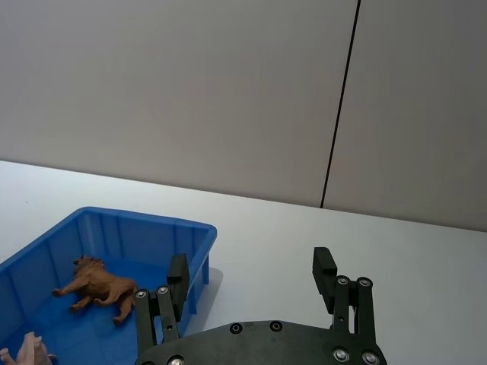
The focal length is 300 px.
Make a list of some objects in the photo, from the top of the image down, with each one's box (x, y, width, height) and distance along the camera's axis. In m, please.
blue plastic bin: [0, 208, 217, 157]; 0.375 m
brown lion figurine: [52, 255, 85, 70]; 0.319 m

